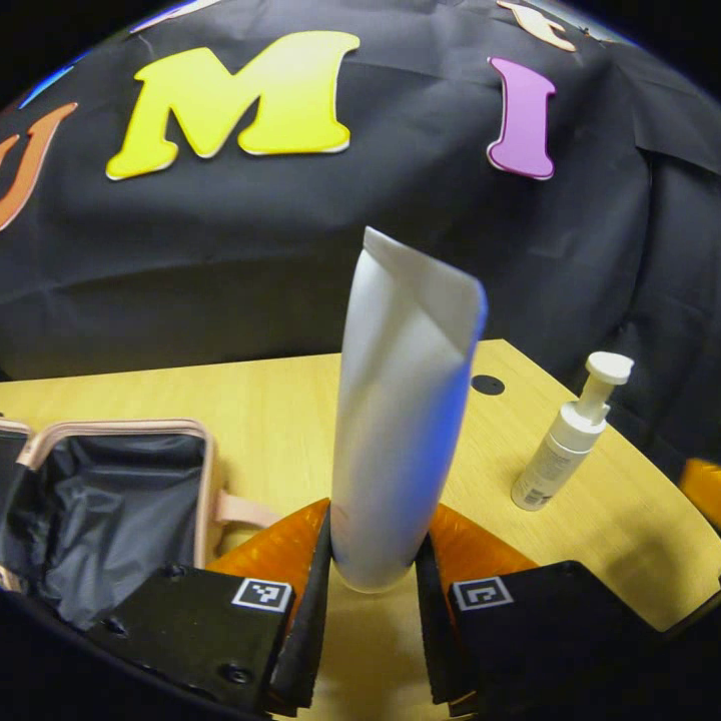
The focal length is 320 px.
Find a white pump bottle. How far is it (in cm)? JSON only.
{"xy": [567, 440], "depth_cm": 20.7}
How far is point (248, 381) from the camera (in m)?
0.421
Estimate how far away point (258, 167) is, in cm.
30.6
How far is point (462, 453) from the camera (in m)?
0.332
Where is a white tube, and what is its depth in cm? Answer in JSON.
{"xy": [397, 411], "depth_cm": 7.5}
